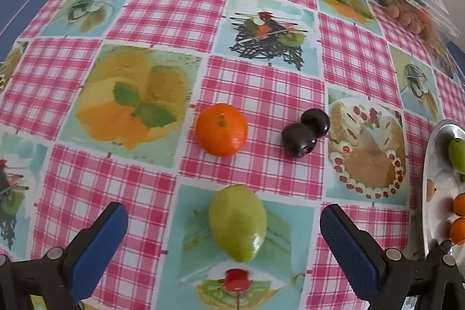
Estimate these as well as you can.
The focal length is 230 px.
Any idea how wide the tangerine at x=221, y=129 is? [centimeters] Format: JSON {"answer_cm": 4}
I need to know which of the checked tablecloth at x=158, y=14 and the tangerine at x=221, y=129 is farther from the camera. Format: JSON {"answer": "checked tablecloth"}
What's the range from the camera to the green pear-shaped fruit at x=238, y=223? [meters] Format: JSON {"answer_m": 0.14}
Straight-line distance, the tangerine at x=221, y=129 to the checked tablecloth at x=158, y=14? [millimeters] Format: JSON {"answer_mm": 174}
